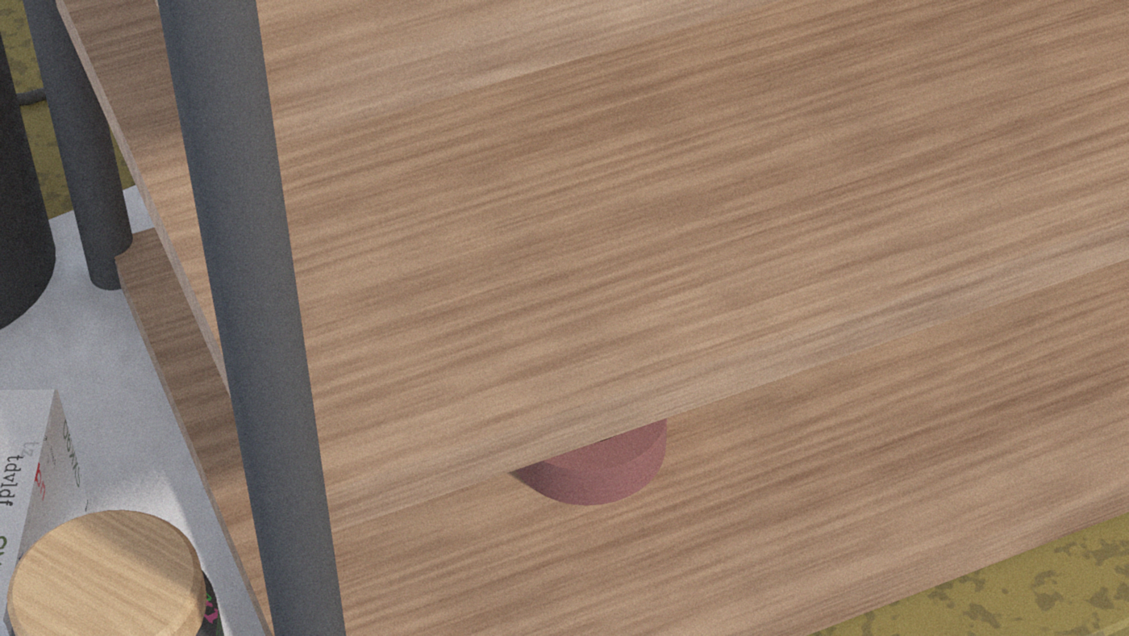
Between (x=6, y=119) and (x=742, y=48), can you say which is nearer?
(x=742, y=48)

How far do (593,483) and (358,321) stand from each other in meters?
0.152

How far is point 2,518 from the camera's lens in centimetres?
66.7

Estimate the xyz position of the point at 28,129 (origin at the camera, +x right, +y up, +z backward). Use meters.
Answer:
(-0.231, 0.081, -0.896)

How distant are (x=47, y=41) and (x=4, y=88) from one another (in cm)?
3.8

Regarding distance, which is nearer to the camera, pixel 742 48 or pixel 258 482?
pixel 258 482

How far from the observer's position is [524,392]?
0.575 m

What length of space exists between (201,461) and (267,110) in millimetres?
315

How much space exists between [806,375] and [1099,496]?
0.113m

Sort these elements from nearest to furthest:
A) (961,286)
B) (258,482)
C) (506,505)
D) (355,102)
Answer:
(355,102) < (258,482) < (961,286) < (506,505)

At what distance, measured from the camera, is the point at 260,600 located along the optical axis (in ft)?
2.291

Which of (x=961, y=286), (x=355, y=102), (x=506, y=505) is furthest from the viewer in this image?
(x=506, y=505)

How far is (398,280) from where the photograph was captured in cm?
60.6

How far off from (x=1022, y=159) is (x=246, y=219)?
0.913 ft

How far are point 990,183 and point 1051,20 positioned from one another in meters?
0.085

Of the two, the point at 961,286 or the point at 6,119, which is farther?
the point at 6,119

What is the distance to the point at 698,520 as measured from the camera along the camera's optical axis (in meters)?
0.720

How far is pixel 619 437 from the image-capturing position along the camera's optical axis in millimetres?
722

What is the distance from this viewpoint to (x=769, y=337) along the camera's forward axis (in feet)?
1.931

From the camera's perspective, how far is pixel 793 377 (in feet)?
2.514

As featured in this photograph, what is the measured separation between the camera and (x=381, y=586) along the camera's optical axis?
27.63 inches

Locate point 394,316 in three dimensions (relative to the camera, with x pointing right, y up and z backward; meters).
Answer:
(-0.049, 0.000, -0.595)

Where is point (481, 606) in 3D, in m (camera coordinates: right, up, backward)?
(-0.028, -0.096, -0.696)
